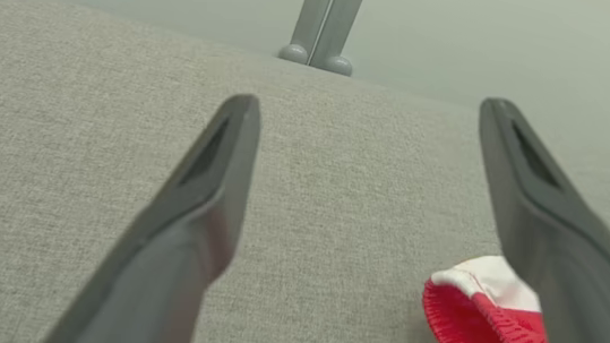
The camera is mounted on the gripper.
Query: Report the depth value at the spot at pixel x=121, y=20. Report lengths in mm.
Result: 413 mm.
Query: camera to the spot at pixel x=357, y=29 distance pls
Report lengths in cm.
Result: 73.5 cm.
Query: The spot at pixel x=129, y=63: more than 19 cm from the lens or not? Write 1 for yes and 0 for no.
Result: 1
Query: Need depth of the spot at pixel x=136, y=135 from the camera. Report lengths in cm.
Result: 30.2 cm.
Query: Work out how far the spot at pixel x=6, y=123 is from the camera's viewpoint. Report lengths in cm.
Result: 28.0 cm.
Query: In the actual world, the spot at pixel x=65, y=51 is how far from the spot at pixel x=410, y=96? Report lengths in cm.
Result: 26.2 cm.
